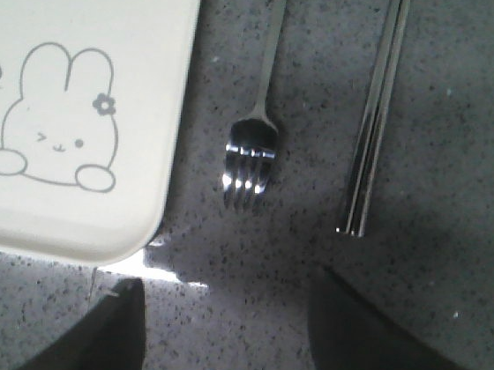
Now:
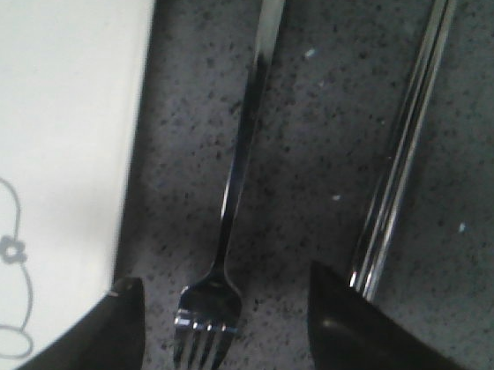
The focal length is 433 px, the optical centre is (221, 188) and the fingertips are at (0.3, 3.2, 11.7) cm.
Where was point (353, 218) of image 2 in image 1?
[361, 83]
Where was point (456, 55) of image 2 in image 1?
out of view
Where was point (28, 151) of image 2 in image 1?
[122, 31]
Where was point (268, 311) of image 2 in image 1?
[298, 160]
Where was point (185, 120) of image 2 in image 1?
[233, 11]
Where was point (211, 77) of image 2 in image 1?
out of view
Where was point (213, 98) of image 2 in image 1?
out of view
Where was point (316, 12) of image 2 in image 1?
out of view
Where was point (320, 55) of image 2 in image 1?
out of view
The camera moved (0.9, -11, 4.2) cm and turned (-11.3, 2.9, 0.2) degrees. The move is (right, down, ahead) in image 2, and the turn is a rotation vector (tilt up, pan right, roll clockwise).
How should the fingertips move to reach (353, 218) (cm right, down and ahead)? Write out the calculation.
Same point in image 1: (361, 83)
Lens distortion: small
Corrected for the turn = (361, 83) rotated by (11.3, -2.9, -0.2) degrees = (346, -11)
Parallax in y = -11 − 218 = -229 px
Pixels from centre = -11 − 188 = -199 px
Depth = (focal length × move down − pixels from centre × move ahead) / parallax = (433 × (-11) − (-199) × 4.2) / (-229) = (-4763 − (-835.8)) / (-229) = -3927.2 / (-229) = 17.1 cm
Right of the camera = (x − centre x) × depth / focal length = (353 − 221) × 17.1 / 433 = 5.2 cm
Down from the camera = (y − centre y) × depth / focal length = (218 − 188) × 17.1 / 433 = 1.2 cm
From the fingertips = (right, down, depth) − fingertips = (5.2, 1.2, 17.1) − (0.3, 3.2, 11.7) = (4.9, -2.0, 5.4) cm
Between the fingers? no
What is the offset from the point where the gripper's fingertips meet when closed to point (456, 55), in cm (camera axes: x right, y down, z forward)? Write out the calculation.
Same point in image 1: out of view, so can't triangulate
Depth ≈ 16.4 cm
Right of the camera = (x − centre x) × depth / focal length = (456 − 221) × 16.4 / 433 = 8.9 cm
Down from the camera = (y − centre y) × depth / focal length = (55 − 188) × 16.4 / 433 = -5.0 cm
From the fingertips = (right, down, depth) − fingertips = (8.9, -5.0, 16.4) − (0.3, 3.2, 11.7) = (8.6, -8.2, 4.7) cm
Between the fingers? no
